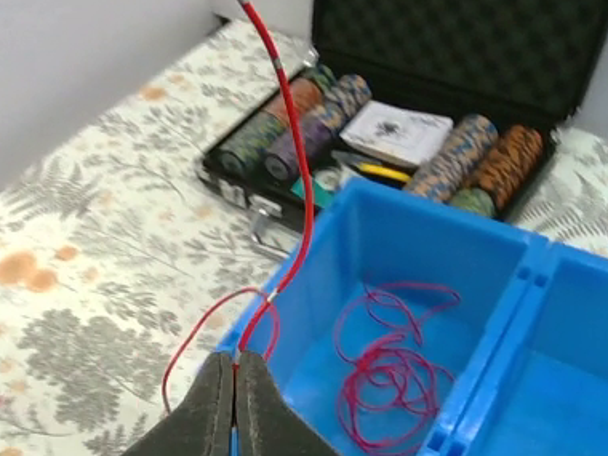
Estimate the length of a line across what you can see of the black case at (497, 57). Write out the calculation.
Physical span ≈ 28.5 cm
Edges: (319, 57), (597, 57)
Span in pixels = 597 − 319 = 278 px
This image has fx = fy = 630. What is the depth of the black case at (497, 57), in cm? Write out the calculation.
Depth = focal length × physical span ÷ span in pixels = 630 × 28.5 ÷ 278 = 64.6 cm
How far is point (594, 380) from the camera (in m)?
0.47
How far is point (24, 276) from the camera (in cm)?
63.3
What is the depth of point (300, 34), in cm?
83.4
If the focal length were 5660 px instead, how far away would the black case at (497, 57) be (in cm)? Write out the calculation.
Depth = focal length × physical span ÷ span in pixels = 5660 × 28.5 ÷ 278 = 580.3 cm
